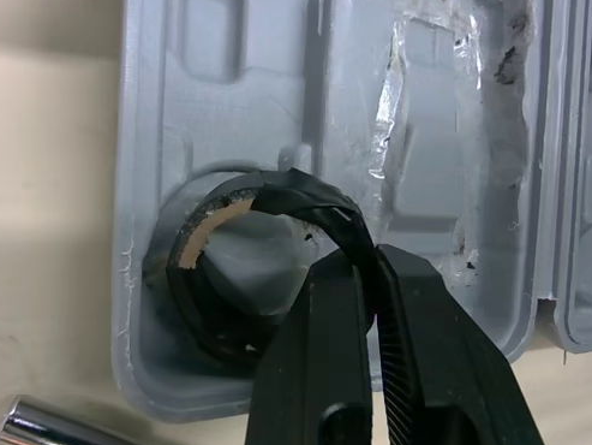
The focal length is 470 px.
Distance of the tape roll at pixel (294, 191) from the lens? I need it in centimeters. Round it. Write numbers in words. Answer: nine centimetres
Going by depth from the camera, is the surface at (239, 156) the nearer one relative to the surface at (578, 170)? Reply YES or NO. Answer: YES
What is the depth value of the surface at (115, 250)? I need it in centimeters. Round it. Write numbers in words. Answer: ten centimetres
Depth of the surface at (532, 237) from the viewer? I need it in centimeters. Round it. Write numbers in words. Answer: fourteen centimetres
The surface at (532, 237) and the tape roll at pixel (294, 191): distance? I need it in centimeters. Round it. Write numbers in words. Answer: nine centimetres
What's the as-the-crow-flies distance from the surface at (189, 425) to the surface at (115, 250)? I need it in centimeters. Round it. Write numbers in words. Answer: four centimetres
depth from camera for the surface at (578, 1)
I need it in centimeters. Round it. Write numbers in words. Answer: fourteen centimetres
What depth would a depth sensor at the camera report for the surface at (189, 425)? I need it in centimeters. Round it. Write numbers in words. Answer: eleven centimetres
